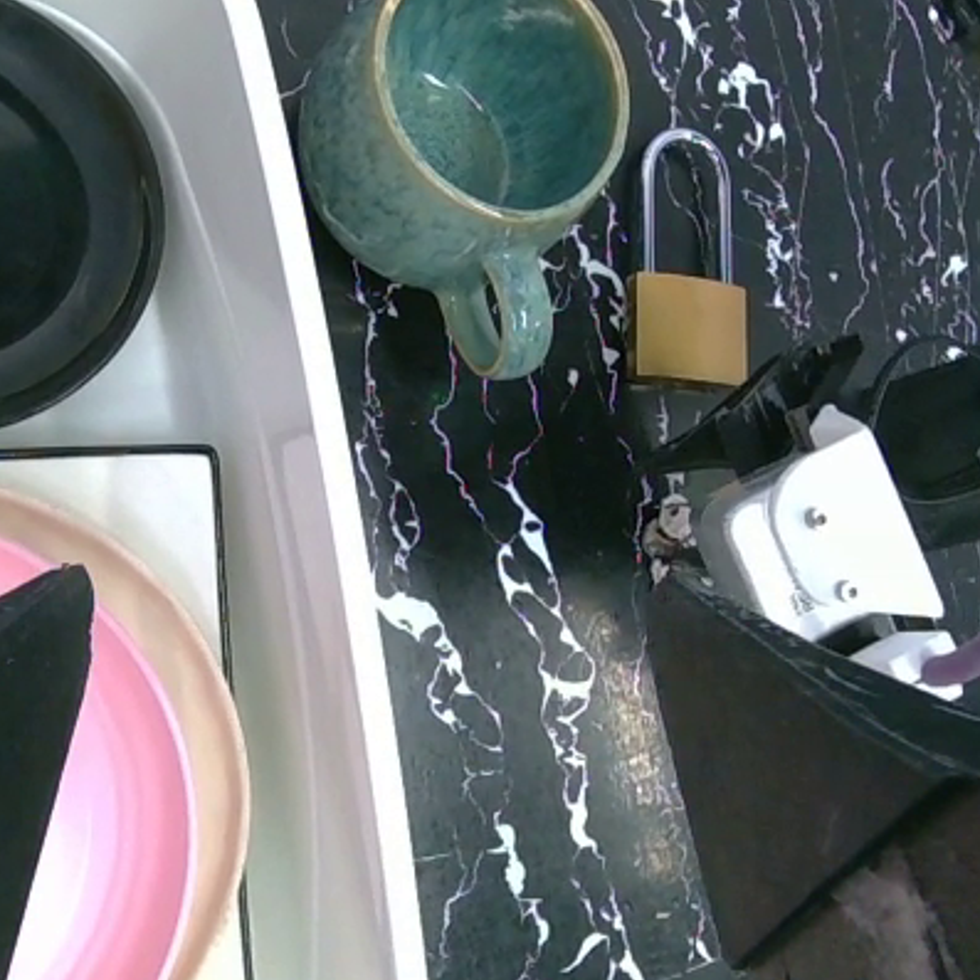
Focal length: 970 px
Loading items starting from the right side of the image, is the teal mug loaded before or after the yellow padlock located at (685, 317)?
after

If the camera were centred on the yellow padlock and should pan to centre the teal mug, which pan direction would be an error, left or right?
right

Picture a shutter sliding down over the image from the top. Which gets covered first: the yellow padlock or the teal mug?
the teal mug

